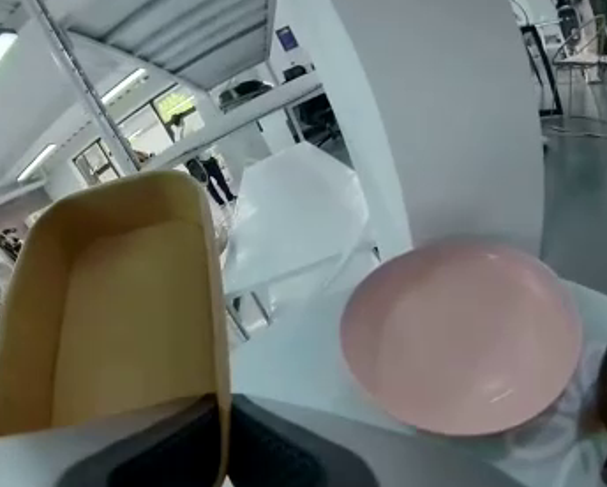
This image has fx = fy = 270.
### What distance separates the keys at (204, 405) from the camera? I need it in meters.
This photo doesn't show any keys.

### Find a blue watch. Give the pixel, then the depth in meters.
The camera can't see the blue watch from here.

### which is deeper point (198, 242) or point (214, 60)
That would be point (214, 60).

### Pick the farther one: the pink plate at (461, 336) or point (438, 284).
The more distant is point (438, 284).

